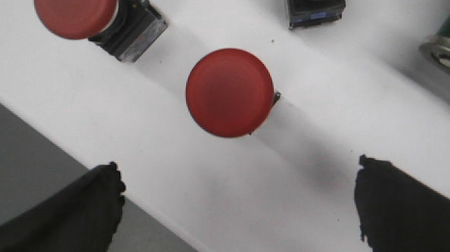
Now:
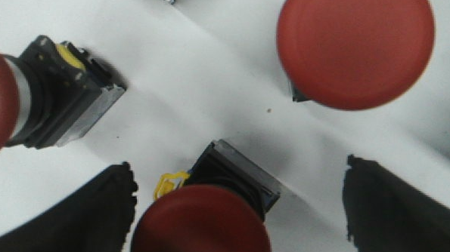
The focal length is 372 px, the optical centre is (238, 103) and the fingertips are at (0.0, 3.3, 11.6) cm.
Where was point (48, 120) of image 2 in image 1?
[122, 27]
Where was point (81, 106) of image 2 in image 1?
[143, 24]
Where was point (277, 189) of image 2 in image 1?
[277, 93]
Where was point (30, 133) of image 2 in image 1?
[112, 34]
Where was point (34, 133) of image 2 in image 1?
[113, 37]
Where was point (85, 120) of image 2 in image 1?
[140, 44]
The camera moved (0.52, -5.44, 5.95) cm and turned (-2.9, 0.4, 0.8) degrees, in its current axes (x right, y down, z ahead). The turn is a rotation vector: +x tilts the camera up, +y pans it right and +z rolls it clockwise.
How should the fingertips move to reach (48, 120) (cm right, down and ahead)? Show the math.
Same point in image 1: (122, 27)
Lens distortion: small
With the camera's turn undone = (122, 27) rotated by (2.9, -0.4, -0.8) degrees = (117, 9)
Shift in y = 9 − 120 = -111 px
Pixels from centre = 9 − 103 = -94 px
Depth = (focal length × move down − pixels from centre × move ahead) / shift = (372 × (-5.44) − (-94) × 5.95) / (-111) = (-2023.68 − (-559.3)) / (-111) = -1464.38 / (-111) = 13.2 cm
Right of the camera = (x − centre x) × depth / focal length = (48 − 238) × 13.2 / 372 = -6.7 cm
Down from the camera = (y − centre y) × depth / focal length = (120 − 103) × 13.2 / 372 = 0.6 cm
From the fingertips = (right, down, depth) − fingertips = (-6.7, 0.6, 13.2) − (0.0, 3.3, 11.6) = (-6.7, -2.7, 1.6) cm
Between the fingers? no
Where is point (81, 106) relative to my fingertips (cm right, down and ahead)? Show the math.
Same point in image 1: (143, 24)
Lens distortion: small
With the camera's turn undone = (143, 24) rotated by (2.9, -0.4, -0.8) degrees = (138, 5)
Shift in y = 5 − 106 = -101 px
Pixels from centre = 5 − 103 = -98 px
Depth = (focal length × move down − pixels from centre × move ahead) / shift = (372 × (-5.44) − (-98) × 5.95) / (-101) = (-2023.68 − (-583.1)) / (-101) = -1440.58 / (-101) = 14.3 cm
Right of the camera = (x − centre x) × depth / focal length = (81 − 238) × 14.3 / 372 = -6.0 cm
Down from the camera = (y − centre y) × depth / focal length = (106 − 103) × 14.3 / 372 = 0.1 cm
From the fingertips = (right, down, depth) − fingertips = (-6.0, 0.1, 14.3) − (0.0, 3.3, 11.6) = (-6.0, -3.2, 2.7) cm
Between the fingers? no
